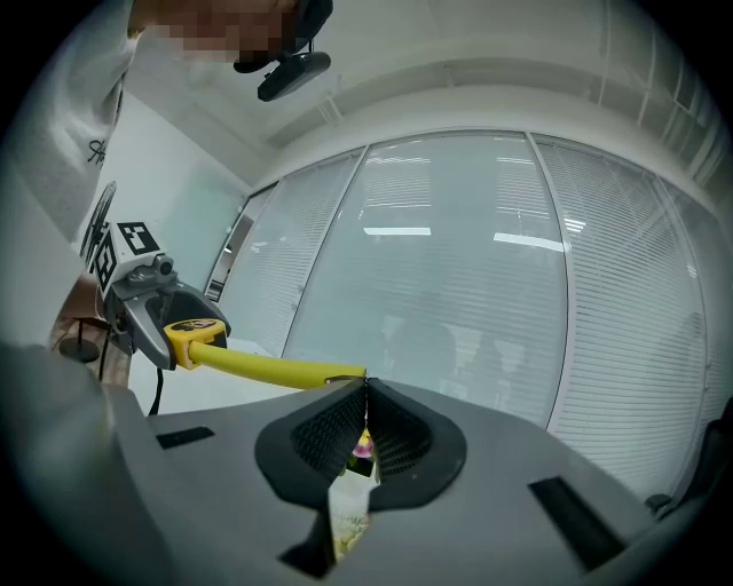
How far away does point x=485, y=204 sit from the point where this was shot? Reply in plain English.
Point x=485, y=204 sits about 23.1in away.
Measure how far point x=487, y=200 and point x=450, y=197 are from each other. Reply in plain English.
Looks like 6.2in.
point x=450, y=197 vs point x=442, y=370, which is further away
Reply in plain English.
Point x=450, y=197 is the farther one.
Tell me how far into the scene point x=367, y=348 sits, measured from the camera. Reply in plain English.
Estimated at 24.5in.
